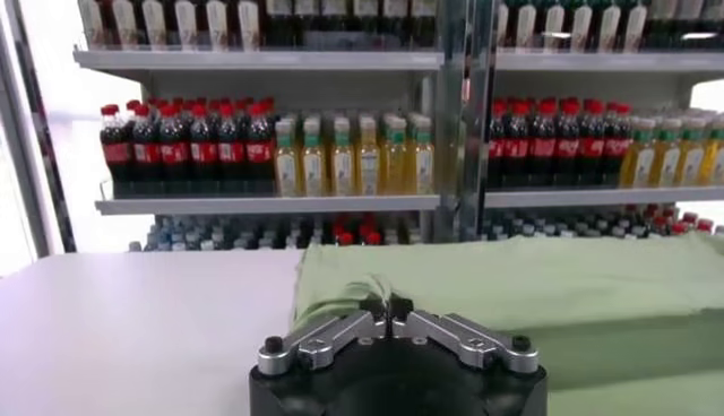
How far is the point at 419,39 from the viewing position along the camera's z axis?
959mm

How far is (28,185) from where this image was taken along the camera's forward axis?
62.51 inches

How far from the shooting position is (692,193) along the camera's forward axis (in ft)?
3.417

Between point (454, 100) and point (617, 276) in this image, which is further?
point (454, 100)

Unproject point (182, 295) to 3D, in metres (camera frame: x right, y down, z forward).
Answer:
(-0.171, 0.078, 0.354)

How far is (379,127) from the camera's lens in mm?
1048

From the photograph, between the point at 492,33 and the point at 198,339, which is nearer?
the point at 198,339

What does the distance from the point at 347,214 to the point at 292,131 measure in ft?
1.098

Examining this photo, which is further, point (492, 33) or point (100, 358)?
point (492, 33)

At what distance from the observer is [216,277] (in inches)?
15.39

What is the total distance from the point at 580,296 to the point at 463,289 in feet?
0.375

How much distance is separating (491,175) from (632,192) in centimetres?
39.8

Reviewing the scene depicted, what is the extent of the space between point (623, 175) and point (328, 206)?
2.797ft

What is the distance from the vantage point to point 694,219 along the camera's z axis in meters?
1.141

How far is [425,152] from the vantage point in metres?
0.988

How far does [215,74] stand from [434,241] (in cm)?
88.0

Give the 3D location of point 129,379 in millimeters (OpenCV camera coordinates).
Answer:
(-158, 112, 251)

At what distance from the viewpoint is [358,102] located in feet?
4.214

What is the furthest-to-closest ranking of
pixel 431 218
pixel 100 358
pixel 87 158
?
1. pixel 87 158
2. pixel 431 218
3. pixel 100 358

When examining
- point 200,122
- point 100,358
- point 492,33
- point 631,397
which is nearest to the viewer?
point 631,397

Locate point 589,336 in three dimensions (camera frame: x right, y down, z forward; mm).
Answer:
(183, 98, 297)

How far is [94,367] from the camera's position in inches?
10.27

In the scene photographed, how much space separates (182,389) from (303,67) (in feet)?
2.736
